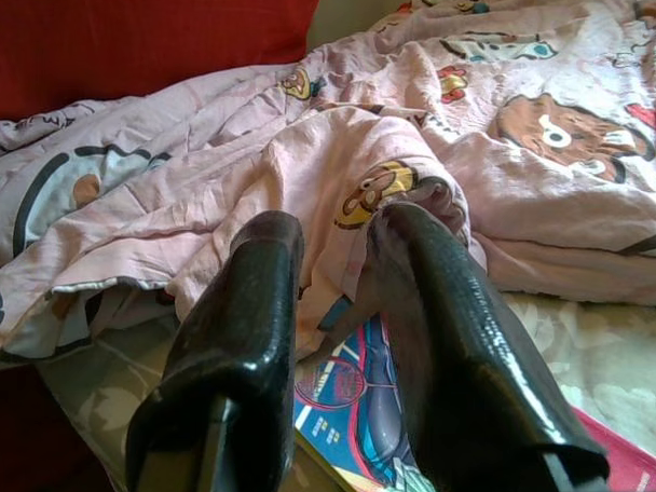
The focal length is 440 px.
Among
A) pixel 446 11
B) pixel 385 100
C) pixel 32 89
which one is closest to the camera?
pixel 32 89

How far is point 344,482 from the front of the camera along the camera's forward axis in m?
0.27

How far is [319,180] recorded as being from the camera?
15.92 inches

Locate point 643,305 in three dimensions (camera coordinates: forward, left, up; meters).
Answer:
(0.373, -0.274, -0.052)

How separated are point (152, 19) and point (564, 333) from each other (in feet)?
1.89

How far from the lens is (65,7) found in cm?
45.6

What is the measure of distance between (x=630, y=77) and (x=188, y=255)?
2.444 ft

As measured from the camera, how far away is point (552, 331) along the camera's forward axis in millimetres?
356

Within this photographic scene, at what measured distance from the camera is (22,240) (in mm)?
421

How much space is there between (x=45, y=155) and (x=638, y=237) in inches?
22.41

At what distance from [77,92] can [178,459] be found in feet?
2.00

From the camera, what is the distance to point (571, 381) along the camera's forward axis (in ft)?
1.06

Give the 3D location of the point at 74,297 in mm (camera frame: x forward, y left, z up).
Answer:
(327, 193, -39)

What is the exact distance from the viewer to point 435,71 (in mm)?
697

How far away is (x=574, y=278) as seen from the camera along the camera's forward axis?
14.64 inches

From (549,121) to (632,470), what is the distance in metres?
0.46

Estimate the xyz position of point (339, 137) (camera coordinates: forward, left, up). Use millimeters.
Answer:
(423, -10, 107)

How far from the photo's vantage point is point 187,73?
0.63 m

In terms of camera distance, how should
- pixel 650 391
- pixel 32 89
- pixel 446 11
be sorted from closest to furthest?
pixel 650 391, pixel 32 89, pixel 446 11

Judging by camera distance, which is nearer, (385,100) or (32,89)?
(32,89)

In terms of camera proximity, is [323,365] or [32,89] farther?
[32,89]

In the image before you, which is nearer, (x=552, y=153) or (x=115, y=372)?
(x=115, y=372)

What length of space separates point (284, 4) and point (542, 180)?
20.40 inches
